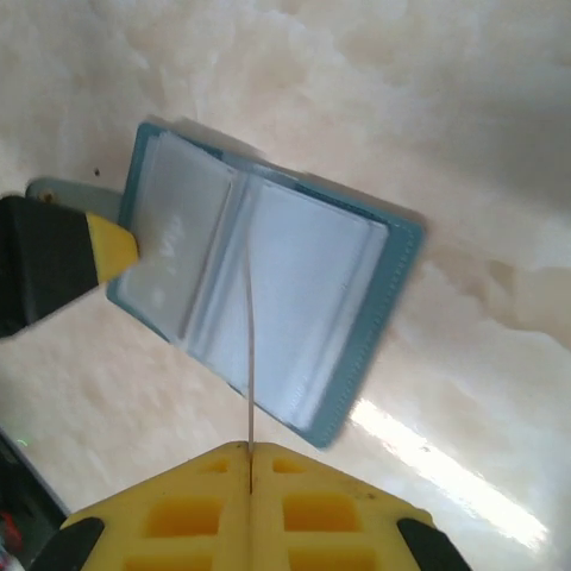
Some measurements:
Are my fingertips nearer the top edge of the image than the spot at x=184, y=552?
yes

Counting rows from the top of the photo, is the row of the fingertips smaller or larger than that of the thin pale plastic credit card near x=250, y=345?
larger

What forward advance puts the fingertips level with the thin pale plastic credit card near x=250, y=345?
about 11.8 centimeters

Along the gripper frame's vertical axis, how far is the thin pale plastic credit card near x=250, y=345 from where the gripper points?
down: 4.6 centimeters

